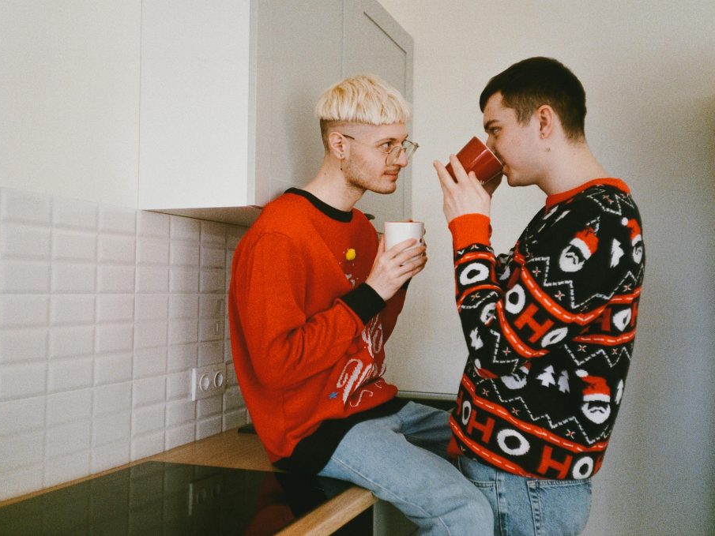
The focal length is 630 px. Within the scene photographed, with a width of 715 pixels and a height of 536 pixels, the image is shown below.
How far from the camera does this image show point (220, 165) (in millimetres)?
1338

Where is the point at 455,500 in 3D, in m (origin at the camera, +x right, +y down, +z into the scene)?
(0.17, 0.41, 1.12)

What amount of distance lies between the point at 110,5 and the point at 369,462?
3.63 ft

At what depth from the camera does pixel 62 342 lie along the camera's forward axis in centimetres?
124

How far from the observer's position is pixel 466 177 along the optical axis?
123 cm

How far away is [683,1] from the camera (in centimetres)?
212

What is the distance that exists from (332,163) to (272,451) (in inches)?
25.0

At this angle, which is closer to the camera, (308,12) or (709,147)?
(308,12)

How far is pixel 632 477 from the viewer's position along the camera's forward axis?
2107mm

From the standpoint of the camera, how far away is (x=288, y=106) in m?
1.47

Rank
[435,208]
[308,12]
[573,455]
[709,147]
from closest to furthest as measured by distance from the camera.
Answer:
1. [573,455]
2. [308,12]
3. [709,147]
4. [435,208]

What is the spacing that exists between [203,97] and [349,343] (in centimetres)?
62

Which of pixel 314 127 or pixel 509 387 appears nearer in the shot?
pixel 509 387

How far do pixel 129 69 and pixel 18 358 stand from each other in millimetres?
677

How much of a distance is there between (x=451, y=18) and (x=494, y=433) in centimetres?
182

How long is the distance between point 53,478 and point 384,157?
36.9 inches

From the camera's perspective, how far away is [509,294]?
1039 mm

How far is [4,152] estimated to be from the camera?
1139 mm

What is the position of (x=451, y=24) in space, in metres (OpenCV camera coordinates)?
(0.36, -0.94, 2.43)

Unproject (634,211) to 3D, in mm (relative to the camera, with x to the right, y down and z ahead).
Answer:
(461, -95, 1051)

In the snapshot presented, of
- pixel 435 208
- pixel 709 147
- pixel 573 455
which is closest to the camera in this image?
pixel 573 455

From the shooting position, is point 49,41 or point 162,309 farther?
point 162,309

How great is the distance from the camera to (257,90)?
133cm
